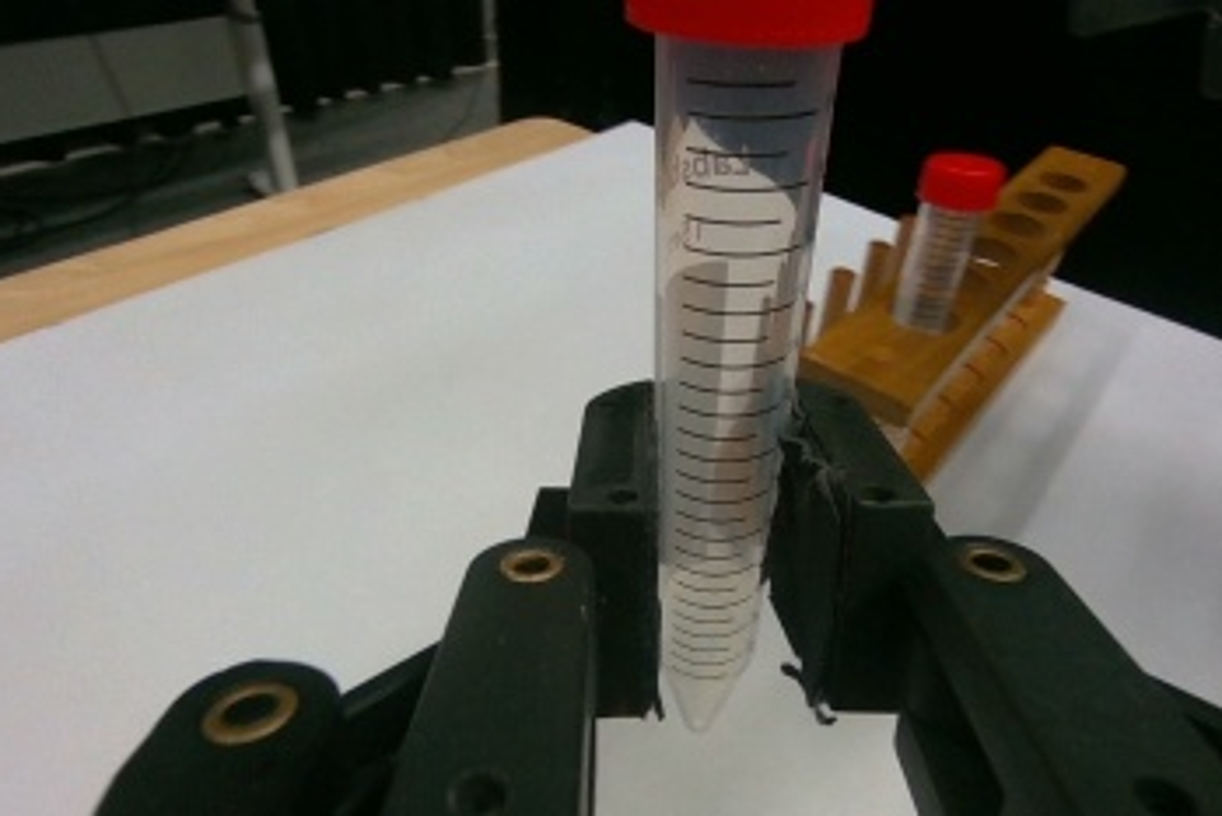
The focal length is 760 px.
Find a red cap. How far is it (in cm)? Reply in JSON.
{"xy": [961, 183], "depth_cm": 20.7}
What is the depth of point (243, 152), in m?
1.907
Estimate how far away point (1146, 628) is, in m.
0.258
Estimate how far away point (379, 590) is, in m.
0.246
